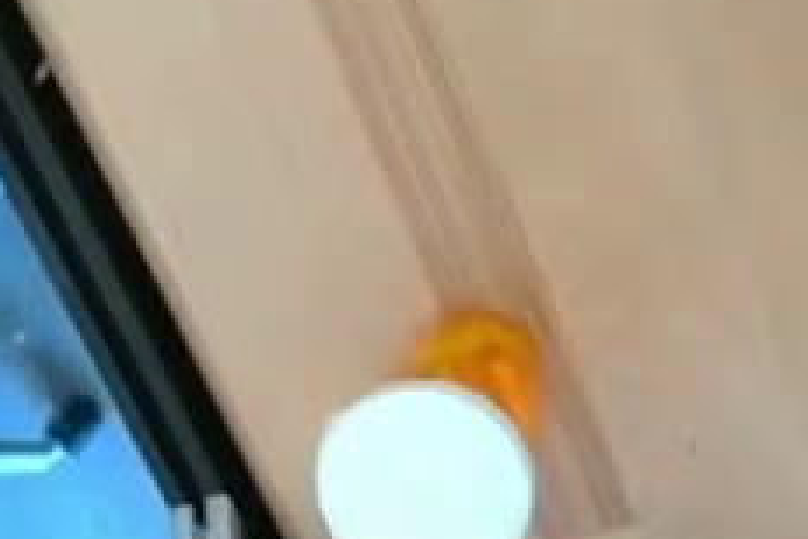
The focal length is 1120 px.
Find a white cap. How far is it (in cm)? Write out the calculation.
Position in the image: (424, 453)
Edge pixels: (320, 486), (533, 486)
Size in the image = 533 − 320 = 213 px
Real size ≈ 4.4 cm
Depth = focal length × real size / size in the image = 1120 × 4.4 / 213 = 23.1 cm
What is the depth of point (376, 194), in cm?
27.3
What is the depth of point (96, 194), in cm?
29.4
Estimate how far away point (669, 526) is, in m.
0.284
